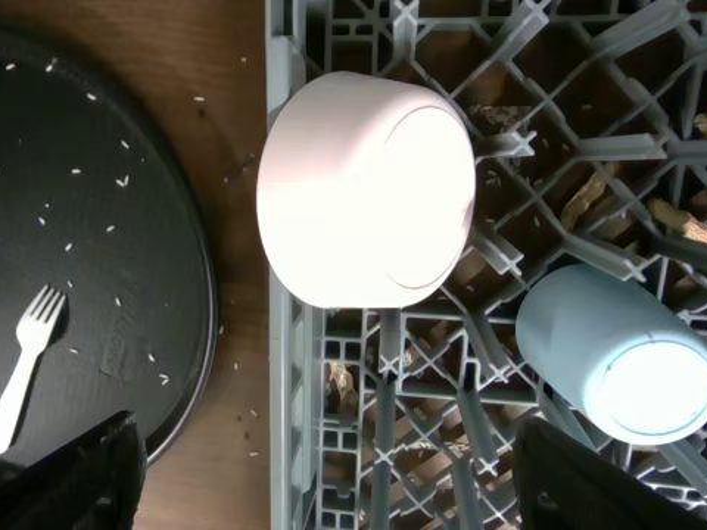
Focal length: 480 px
For a two-finger grasp, how wide is the light-blue cup (centimetres)? about 6.1 cm
Which of the two, the white fork or the light-blue cup, is further from the camera? the white fork
